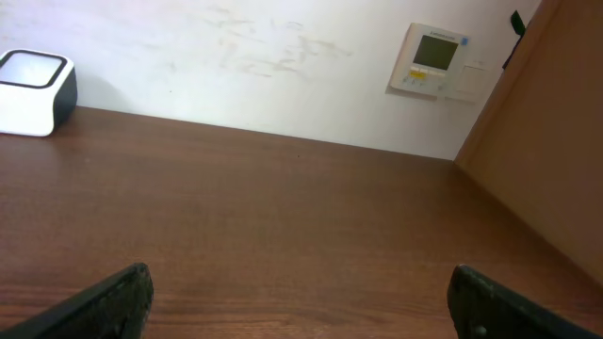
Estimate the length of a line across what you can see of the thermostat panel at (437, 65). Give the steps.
Real size: about 12.7 cm
Opposite edges: (432, 94), (445, 30)
Size in pixels = sqrt((445 - 432)^2 + (94 - 30)^2) = 65 px
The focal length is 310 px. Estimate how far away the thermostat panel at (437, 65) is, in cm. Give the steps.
Distance from the camera = focal length * real size / size in pixels = 310 * 12.7 / 65 = 60.6 cm
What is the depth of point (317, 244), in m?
0.37
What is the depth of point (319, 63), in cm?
58.3
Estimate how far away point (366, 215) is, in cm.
45.3
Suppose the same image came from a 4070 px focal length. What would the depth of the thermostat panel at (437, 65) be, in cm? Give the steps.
Distance from the camera = focal length * real size / size in pixels = 4070 * 12.7 / 65 = 795.2 cm
